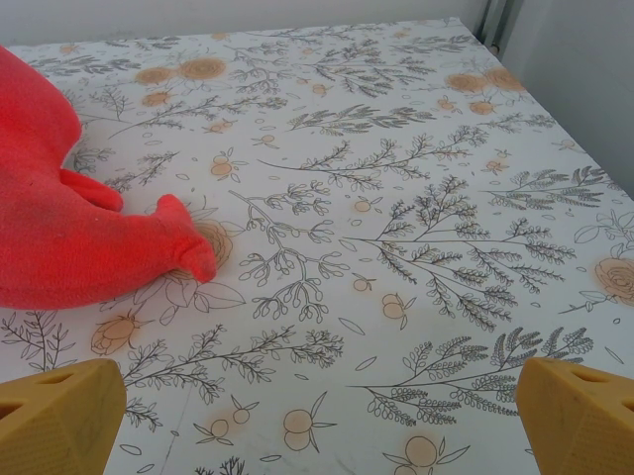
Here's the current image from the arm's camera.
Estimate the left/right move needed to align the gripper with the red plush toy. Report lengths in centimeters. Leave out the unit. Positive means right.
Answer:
-9.9
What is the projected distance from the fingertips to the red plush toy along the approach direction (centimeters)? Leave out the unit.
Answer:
6.8
